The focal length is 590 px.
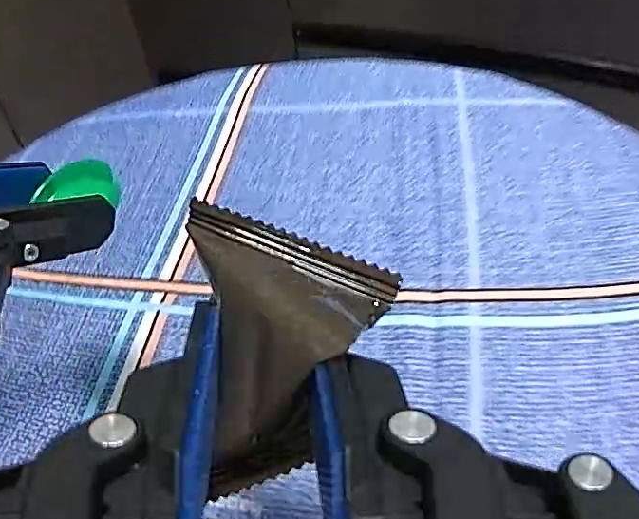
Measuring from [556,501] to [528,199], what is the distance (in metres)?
0.25

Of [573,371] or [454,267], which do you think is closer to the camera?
[573,371]

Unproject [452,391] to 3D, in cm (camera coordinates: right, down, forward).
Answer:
(5.5, 5.5, 23.4)

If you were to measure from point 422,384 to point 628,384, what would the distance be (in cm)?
8.9

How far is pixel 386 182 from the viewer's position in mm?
325

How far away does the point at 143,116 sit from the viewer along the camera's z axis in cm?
41.0

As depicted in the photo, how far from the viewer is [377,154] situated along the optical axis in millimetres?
343

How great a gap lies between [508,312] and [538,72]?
22.62 inches

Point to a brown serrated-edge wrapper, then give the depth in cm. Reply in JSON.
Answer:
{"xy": [291, 317], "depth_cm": 11.4}

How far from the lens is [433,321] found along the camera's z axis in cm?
25.9

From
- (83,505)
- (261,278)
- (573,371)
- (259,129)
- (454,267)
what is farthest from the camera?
(259,129)

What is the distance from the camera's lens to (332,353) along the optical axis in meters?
0.11

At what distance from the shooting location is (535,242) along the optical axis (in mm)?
279

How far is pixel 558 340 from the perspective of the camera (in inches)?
9.45

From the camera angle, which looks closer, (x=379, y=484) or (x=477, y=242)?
(x=379, y=484)

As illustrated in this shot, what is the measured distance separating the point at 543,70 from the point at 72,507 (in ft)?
2.56

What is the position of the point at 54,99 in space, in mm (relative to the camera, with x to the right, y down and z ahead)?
(-454, -266, 902)

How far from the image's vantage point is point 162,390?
0.09m
